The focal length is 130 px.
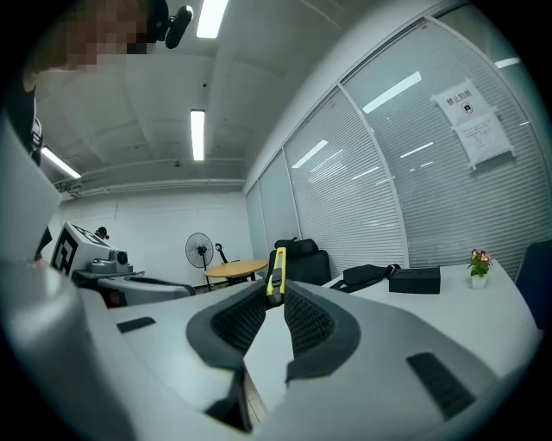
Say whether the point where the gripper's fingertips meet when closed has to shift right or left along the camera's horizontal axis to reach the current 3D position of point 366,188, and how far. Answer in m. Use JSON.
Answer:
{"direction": "right", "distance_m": 0.670}

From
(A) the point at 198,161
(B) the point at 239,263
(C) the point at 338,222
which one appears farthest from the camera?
(A) the point at 198,161

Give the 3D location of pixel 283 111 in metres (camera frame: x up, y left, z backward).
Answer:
(1.577, -0.108, -1.587)

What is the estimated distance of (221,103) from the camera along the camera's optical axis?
1831 millimetres

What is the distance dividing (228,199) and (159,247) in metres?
2.214

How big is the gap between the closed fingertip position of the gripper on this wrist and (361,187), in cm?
103.6

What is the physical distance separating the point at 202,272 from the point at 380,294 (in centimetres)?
347.3

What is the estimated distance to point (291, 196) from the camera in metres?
1.667

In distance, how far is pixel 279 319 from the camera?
492 millimetres

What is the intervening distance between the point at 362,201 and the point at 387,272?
20.70 inches

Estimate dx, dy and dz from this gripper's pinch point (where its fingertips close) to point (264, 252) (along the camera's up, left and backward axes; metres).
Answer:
(-0.650, 0.234, -2.540)

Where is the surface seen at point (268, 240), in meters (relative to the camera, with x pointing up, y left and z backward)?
(-0.406, 0.136, -2.399)

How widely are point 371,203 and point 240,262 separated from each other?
2.080m

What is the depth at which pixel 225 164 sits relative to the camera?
3441 mm

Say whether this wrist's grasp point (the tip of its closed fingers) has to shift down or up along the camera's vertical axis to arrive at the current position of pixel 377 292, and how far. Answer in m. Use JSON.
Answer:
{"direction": "down", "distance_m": 0.306}

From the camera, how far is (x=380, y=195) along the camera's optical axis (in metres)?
0.740

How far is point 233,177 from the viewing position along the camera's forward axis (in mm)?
3518

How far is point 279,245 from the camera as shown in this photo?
1.575 meters

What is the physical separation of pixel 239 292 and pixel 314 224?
4.375 feet

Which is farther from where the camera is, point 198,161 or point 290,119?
point 198,161

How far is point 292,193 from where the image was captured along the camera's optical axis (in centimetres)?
161.0

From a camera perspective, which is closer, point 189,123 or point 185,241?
point 189,123

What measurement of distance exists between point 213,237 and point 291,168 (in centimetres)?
261.7

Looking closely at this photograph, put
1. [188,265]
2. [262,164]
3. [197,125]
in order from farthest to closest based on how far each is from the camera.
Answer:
1. [188,265]
2. [262,164]
3. [197,125]

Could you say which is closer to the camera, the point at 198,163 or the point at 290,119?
the point at 290,119

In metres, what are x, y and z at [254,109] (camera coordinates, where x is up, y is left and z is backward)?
(2.149, 0.430, -2.098)

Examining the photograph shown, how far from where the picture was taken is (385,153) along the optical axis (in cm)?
66.6
